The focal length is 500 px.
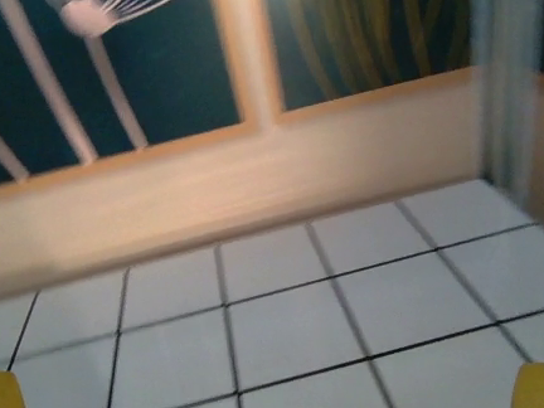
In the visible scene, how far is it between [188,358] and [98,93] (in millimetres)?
267

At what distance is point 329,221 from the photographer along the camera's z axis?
0.526 metres

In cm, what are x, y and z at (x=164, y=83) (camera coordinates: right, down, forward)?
(-10.6, -11.9, 48.8)

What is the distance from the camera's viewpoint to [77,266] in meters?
0.556

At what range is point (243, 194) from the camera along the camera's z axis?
0.553 meters

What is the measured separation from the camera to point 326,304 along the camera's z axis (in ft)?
1.380

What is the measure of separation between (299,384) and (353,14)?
348mm

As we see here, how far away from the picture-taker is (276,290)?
0.449 meters

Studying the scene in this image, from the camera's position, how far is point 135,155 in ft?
1.687

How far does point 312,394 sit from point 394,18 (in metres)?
0.365

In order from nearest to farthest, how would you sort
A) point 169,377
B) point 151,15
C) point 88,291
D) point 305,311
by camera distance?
1. point 169,377
2. point 305,311
3. point 151,15
4. point 88,291

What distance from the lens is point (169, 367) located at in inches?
15.49

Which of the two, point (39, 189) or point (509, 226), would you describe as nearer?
point (509, 226)

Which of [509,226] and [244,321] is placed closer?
[244,321]

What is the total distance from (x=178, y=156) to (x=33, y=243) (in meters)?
0.189

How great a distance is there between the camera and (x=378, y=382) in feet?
1.135

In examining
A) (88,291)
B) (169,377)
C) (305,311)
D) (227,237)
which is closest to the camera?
(169,377)

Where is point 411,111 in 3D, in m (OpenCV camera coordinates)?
(0.149, -0.099, 0.541)

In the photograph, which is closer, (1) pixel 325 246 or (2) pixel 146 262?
(1) pixel 325 246

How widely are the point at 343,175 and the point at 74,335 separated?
322 millimetres

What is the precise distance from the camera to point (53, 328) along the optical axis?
46.0 cm

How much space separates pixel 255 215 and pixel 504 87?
0.294 meters

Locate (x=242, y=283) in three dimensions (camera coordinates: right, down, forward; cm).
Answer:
(-2.8, 7.5, 46.5)
